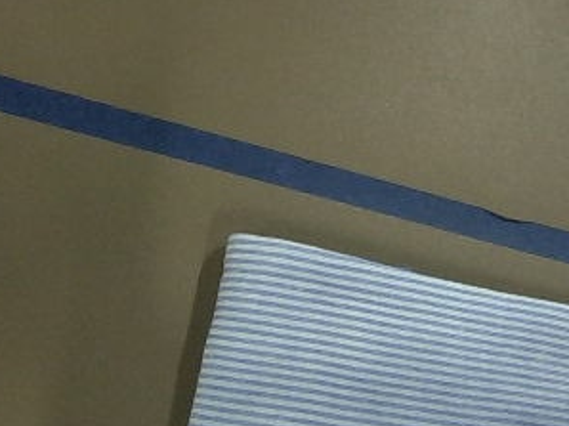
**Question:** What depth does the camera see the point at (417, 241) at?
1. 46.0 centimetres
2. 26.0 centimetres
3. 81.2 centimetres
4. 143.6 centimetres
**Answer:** 2

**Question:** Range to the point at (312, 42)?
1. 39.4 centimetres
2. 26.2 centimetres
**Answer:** 2

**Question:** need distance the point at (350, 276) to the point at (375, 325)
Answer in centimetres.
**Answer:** 1.5 centimetres.

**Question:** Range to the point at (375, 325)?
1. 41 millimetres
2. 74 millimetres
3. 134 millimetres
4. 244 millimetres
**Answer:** 4

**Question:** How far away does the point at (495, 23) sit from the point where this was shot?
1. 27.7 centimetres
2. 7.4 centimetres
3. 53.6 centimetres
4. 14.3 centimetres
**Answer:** 1

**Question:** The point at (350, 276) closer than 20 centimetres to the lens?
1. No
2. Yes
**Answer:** 1

